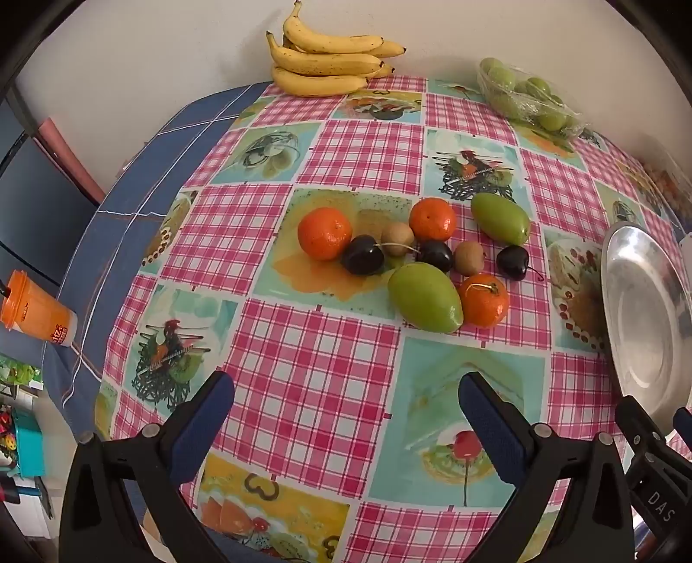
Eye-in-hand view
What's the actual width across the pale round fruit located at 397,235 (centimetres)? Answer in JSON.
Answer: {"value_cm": 2.5}
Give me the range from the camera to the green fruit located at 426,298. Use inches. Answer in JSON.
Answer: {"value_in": 6.2}
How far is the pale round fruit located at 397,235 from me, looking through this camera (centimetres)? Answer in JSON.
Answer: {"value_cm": 18.8}
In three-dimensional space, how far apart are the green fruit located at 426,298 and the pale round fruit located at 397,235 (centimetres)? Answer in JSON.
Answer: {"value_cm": 5.6}
